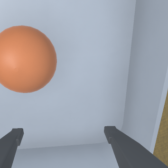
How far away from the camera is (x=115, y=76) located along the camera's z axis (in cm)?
20.9

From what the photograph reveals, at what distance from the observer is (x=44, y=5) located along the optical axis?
165 millimetres

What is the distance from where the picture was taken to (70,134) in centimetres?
23.3

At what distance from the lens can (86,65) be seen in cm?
19.7

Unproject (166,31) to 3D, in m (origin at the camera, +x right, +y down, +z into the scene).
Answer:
(0.064, -0.042, 0.135)

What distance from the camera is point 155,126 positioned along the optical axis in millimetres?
157

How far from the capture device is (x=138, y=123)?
0.189m

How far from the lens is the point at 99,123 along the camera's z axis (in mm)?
233

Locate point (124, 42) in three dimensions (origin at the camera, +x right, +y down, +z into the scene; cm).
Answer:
(4.7, -4.9, 19.4)

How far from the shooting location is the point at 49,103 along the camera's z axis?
20.8 cm

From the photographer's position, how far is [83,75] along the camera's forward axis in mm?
201

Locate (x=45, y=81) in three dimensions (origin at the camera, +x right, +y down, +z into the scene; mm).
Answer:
(-38, -2, 141)
